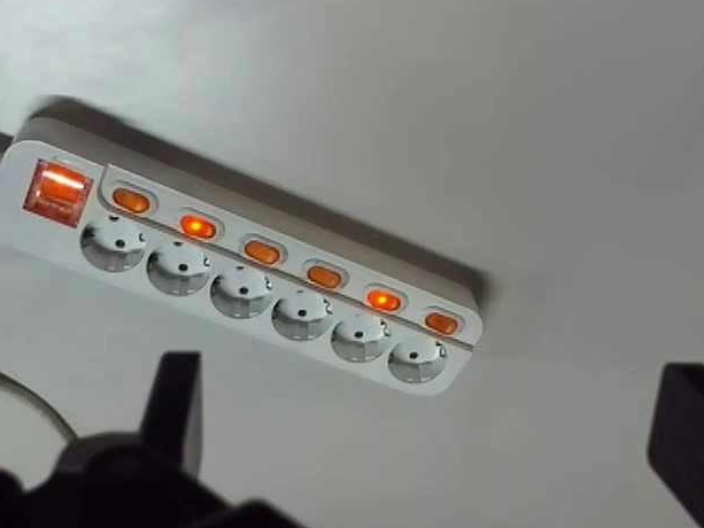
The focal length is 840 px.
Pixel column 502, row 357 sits 61 cm from the camera.
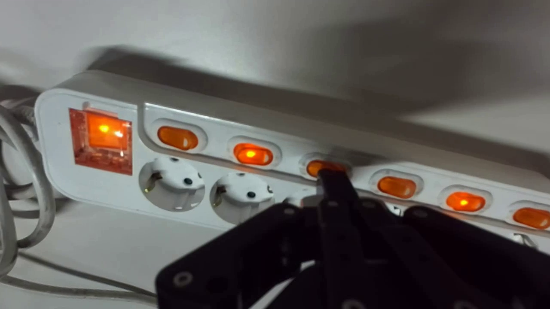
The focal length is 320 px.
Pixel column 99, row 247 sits 27 cm from the camera.
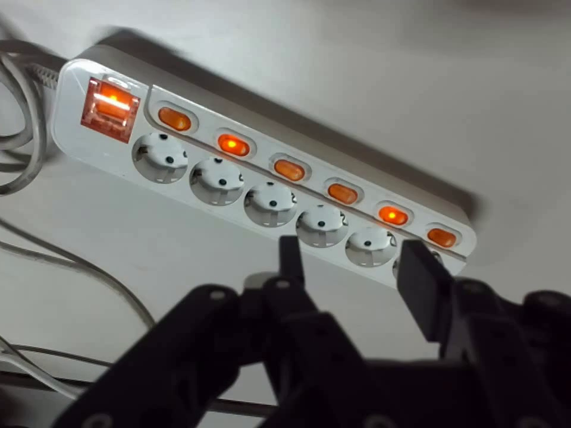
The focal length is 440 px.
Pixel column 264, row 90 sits 31 cm from the camera.
